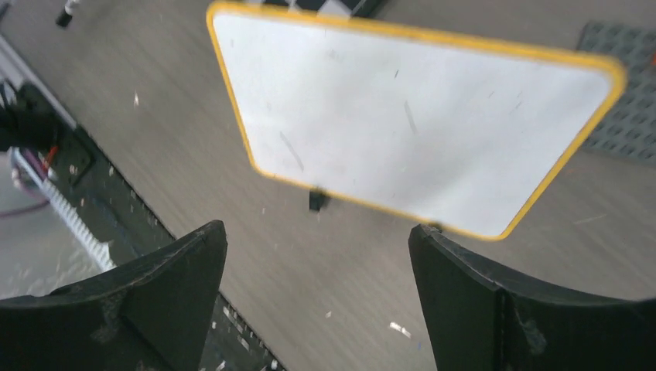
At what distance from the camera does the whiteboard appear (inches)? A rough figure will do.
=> 11
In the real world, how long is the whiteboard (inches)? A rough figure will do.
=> 12
